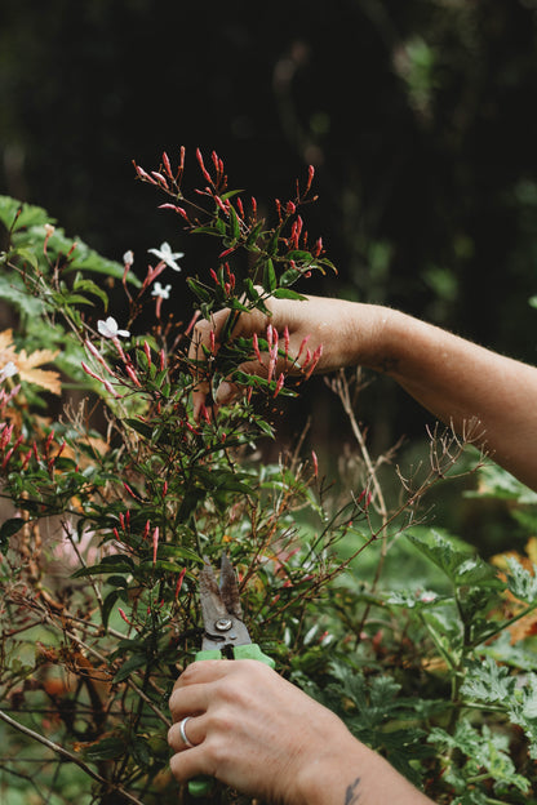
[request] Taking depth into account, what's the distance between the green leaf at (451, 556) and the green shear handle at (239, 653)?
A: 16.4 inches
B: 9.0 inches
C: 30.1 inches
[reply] B
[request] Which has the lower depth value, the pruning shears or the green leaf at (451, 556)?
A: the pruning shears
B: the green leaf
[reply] A
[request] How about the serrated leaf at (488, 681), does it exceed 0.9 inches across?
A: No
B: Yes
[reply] B
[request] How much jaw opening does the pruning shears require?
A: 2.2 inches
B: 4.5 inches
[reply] A
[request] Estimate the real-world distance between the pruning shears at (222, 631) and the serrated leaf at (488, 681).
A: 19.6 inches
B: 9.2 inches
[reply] B
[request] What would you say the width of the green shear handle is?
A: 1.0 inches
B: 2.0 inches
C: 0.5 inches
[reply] B
